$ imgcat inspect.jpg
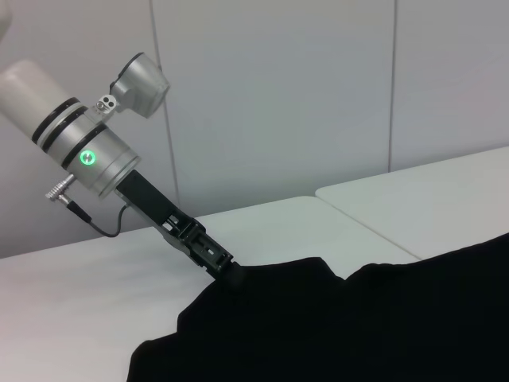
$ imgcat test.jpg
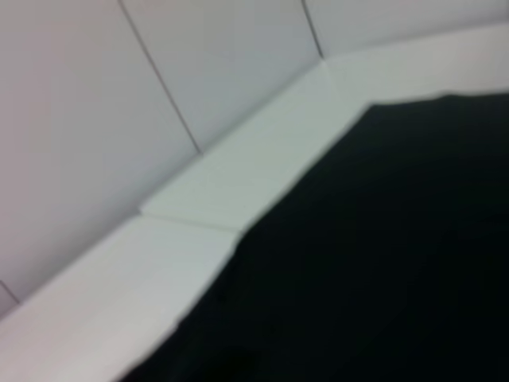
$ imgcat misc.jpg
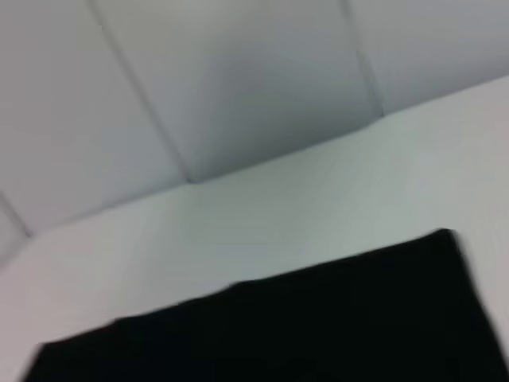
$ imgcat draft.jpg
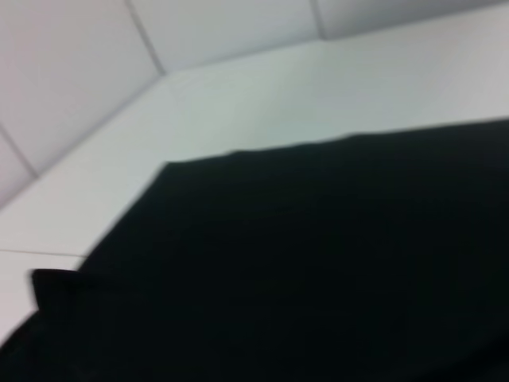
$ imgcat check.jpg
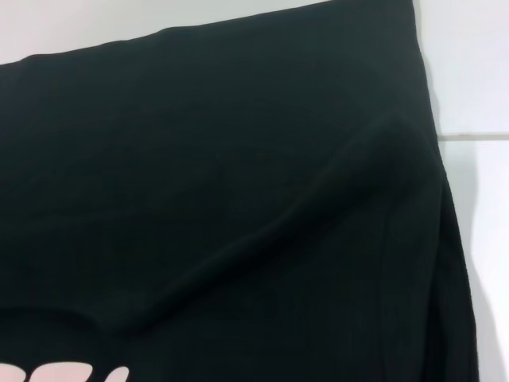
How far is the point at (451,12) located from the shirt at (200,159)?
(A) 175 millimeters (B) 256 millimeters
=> (B)
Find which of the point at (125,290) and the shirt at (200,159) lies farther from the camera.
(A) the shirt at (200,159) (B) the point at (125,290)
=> (A)
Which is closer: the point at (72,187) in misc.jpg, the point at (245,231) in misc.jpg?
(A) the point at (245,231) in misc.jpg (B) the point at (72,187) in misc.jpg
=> (A)
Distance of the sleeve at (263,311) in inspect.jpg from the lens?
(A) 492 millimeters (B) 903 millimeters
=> (A)
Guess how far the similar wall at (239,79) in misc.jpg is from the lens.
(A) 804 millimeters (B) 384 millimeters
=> (A)
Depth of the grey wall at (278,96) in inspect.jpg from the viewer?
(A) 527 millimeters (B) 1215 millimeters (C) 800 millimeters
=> (C)
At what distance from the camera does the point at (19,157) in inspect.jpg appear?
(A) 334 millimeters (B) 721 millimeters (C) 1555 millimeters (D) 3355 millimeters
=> (B)
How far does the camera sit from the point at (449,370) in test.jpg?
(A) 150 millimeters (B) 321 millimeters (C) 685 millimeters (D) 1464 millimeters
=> (B)
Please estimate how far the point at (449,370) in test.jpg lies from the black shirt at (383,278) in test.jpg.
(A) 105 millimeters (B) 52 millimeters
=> (A)
